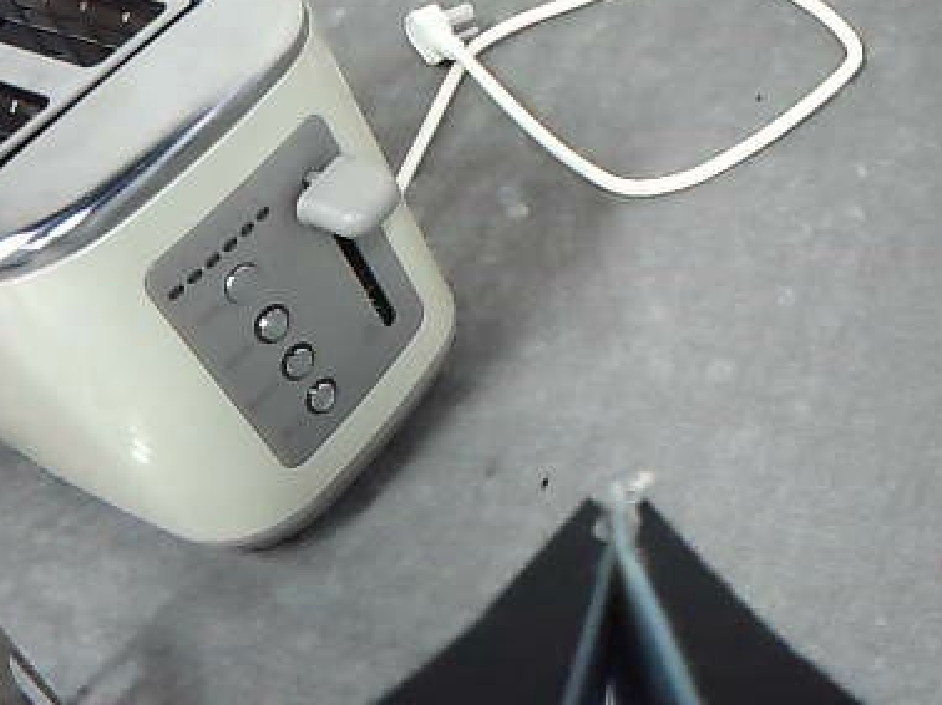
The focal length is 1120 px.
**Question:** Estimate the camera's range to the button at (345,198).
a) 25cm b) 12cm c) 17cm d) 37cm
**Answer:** d)

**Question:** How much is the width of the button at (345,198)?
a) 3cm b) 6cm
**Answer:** a)

